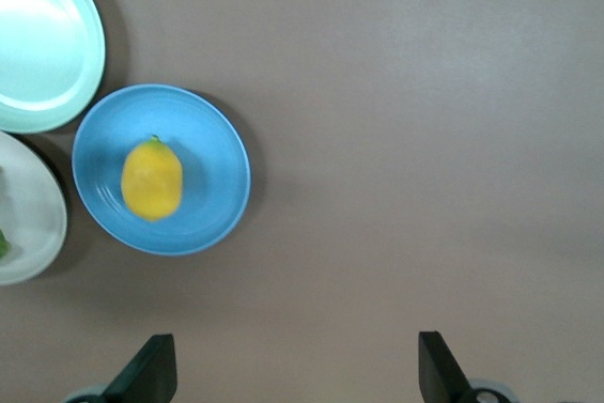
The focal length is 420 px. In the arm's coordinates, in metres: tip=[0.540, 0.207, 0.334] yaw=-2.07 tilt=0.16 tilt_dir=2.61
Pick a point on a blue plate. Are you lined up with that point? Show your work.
Blue plate: at (211, 138)
Where the gripper would land: (314, 160)
Offset right in the image ≈ -0.115 m
Offset up in the image ≈ 0.029 m
Image right, in the arm's axes = (cos(yaw), sin(yaw)) = (cos(-2.07), sin(-2.07)) = (-0.479, -0.878)
Image up, in the arm's axes = (-sin(yaw), cos(yaw)) = (0.878, -0.479)
Move = offset right × image right + offset up × image up = -0.115 × (-0.479, -0.878) + 0.029 × (0.878, -0.479) = (0.081, 0.087) m
Goal = tip + move = (0.540, 0.207) + (0.081, 0.087) = (0.621, 0.294) m
Length of the move = √(0.081² + 0.087²) = 0.119 m
Lined up (within 0.02 m)? 0.119 ≥ 0.02, so no
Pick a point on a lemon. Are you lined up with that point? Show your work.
Lemon: at (153, 179)
Where the gripper would land: (314, 160)
Offset right in the image ≈ -0.164 m
Offset up in the image ≈ -0.004 m
Image right, in the arm's axes = (cos(yaw), sin(yaw)) = (cos(-2.07), sin(-2.07)) = (-0.479, -0.878)
Image up, in the arm's axes = (-sin(yaw), cos(yaw)) = (0.878, -0.479)
Move = offset right × image right + offset up × image up = -0.164 × (-0.479, -0.878) + (-0.004) × (0.878, -0.479) = (0.075, 0.146) m
Goal = tip + move = (0.540, 0.207) + (0.075, 0.146) = (0.615, 0.353) m
Length of the move = √(0.075² + 0.146²) = 0.164 m
Lined up (within 0.02 m)? 0.164 ≥ 0.02, so no
